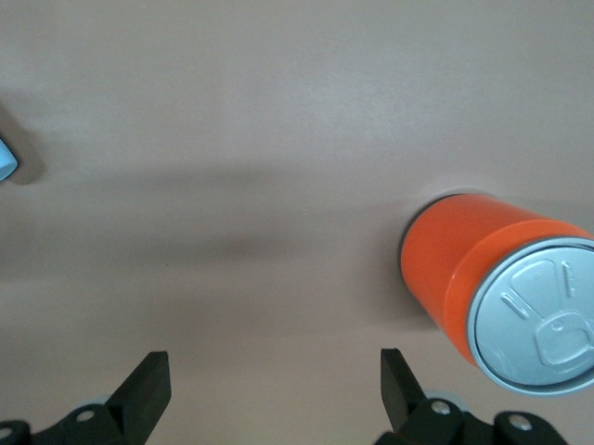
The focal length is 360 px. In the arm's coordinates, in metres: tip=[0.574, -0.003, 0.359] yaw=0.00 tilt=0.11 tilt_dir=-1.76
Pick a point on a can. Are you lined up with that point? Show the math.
Can: at (499, 273)
Spot straight below the gripper: (294, 209)
Gap right in the image ≈ 0.193 m
Gap up in the image ≈ -0.023 m
Image right, in the arm's axes = (cos(yaw), sin(yaw)) = (cos(0.00), sin(0.00)) = (1.000, 0.000)
Image up, in the arm's axes = (-sin(yaw), cos(yaw)) = (0.000, 1.000)
Move = gap right * image right + gap up * image up = 0.193 * (1.000, 0.000) + (-0.023) * (0.000, 1.000) = (0.193, -0.023) m
Goal = tip + move = (0.574, -0.003) + (0.193, -0.023) = (0.767, -0.026) m
Length of the move = sqrt(0.193^2 + (-0.023)^2) = 0.194 m
Lined up (within 0.02 m)? 0.194 >= 0.02, so no
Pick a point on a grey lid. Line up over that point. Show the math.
Grey lid: at (531, 315)
Spot straight below the gripper: (294, 209)
Gap right in the image ≈ 0.227 m
Gap up in the image ≈ -0.066 m
Image right, in the arm's axes = (cos(yaw), sin(yaw)) = (cos(0.00), sin(0.00)) = (1.000, 0.000)
Image up, in the arm's axes = (-sin(yaw), cos(yaw)) = (0.000, 1.000)
Move = gap right * image right + gap up * image up = 0.227 * (1.000, 0.000) + (-0.066) * (0.000, 1.000) = (0.227, -0.066) m
Goal = tip + move = (0.574, -0.003) + (0.227, -0.066) = (0.801, -0.069) m
Length of the move = sqrt(0.227^2 + (-0.066)^2) = 0.236 m
Lined up to begin with (within 0.02 m)? 0.236 >= 0.02, so no
